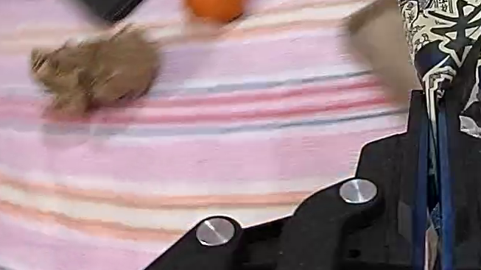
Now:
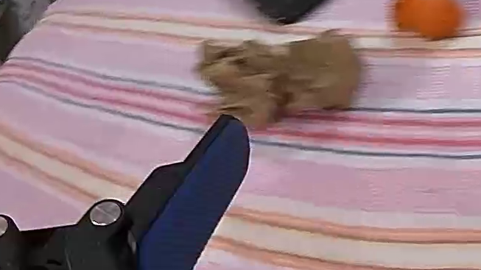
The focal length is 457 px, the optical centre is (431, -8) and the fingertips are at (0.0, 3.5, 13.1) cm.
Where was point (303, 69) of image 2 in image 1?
[101, 64]
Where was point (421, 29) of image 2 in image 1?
[210, 14]
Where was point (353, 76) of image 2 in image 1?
[147, 65]
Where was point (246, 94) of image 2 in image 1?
[64, 90]
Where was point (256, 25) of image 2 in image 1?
[91, 28]
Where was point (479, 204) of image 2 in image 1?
[238, 172]
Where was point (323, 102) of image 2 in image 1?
[119, 90]
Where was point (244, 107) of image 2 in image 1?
[64, 101]
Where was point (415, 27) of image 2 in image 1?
[205, 13]
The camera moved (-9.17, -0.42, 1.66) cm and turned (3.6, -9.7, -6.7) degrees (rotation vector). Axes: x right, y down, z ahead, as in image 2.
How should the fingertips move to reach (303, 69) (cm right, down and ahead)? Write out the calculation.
Same point in image 1: (101, 64)
Lens distortion: too large to triangulate
Depth: about 21.6 cm
Right of the camera: about -6.3 cm
Down from the camera: about 3.8 cm
From the fingertips = (right, down, depth) - fingertips = (-6.3, 3.8, 21.6) - (0.0, 3.5, 13.1) = (-6.3, 0.3, 8.5) cm
Is that point where the fingertips would close? no
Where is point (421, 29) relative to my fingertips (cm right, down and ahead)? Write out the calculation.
Same point in image 1: (210, 14)
Lens distortion: too large to triangulate
Depth: about 27.0 cm
Right of the camera = (x - centre x) * depth / focal length = (421 - 431) * 27.0 / 457 = -0.6 cm
Down from the camera = (y - centre y) * depth / focal length = (29 - (-8)) * 27.0 / 457 = 2.2 cm
From the fingertips = (right, down, depth) - fingertips = (-0.6, 2.2, 27.0) - (0.0, 3.5, 13.1) = (-0.6, -1.3, 13.9) cm
Is that point where the fingertips would close? no
